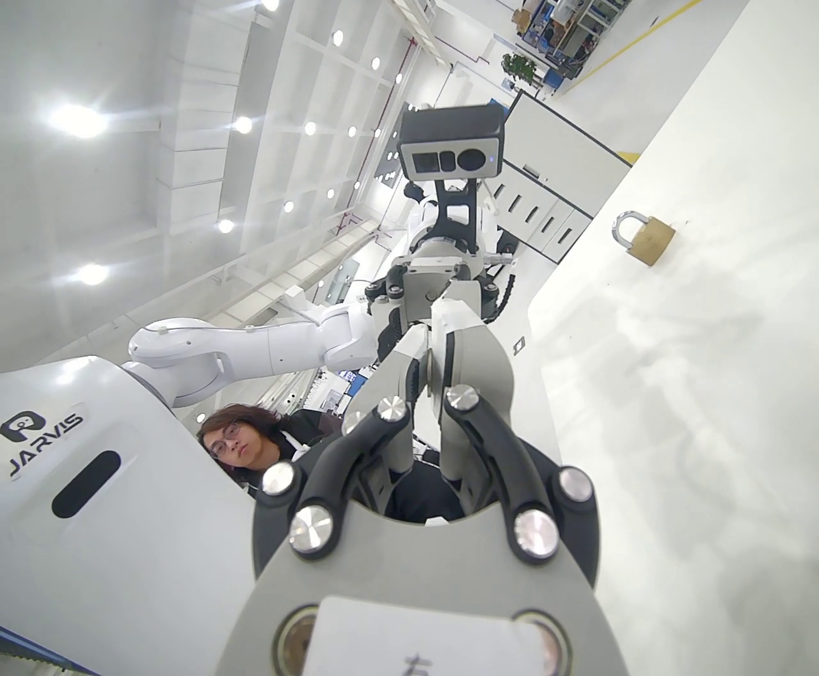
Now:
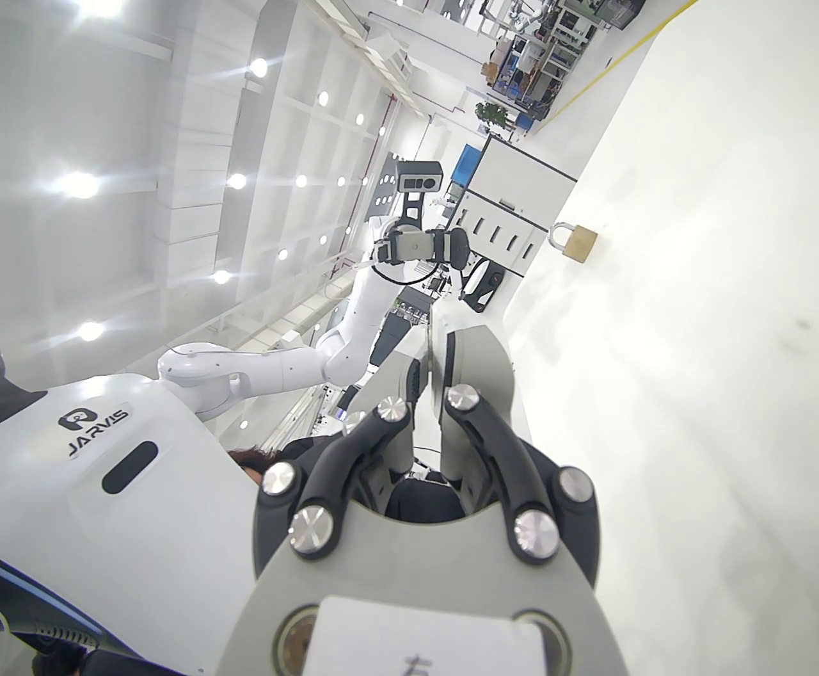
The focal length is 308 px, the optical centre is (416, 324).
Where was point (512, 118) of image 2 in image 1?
[540, 73]
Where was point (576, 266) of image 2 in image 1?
[643, 266]
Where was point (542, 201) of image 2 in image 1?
[572, 172]
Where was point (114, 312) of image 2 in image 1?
[117, 256]
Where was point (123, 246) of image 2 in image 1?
[120, 190]
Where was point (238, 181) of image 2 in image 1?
[244, 125]
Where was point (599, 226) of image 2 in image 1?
[680, 221]
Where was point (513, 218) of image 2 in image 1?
[536, 187]
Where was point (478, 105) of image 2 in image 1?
[505, 56]
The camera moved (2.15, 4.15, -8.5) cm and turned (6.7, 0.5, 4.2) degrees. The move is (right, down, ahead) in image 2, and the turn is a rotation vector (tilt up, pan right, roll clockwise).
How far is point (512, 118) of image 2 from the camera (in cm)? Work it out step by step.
In image 1: (540, 73)
Lens distortion: too large to triangulate
Depth by eye ≈ 549.7 cm
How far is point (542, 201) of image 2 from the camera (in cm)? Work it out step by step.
In image 1: (572, 172)
Lens distortion: small
Without the rotation = (572, 172) rotated by (-6.7, -0.5, -4.2) degrees = (551, 205)
Shift in x = 551 - 542 = 9 px, too small to triangulate
Depth by eye ≈ 227.0 cm
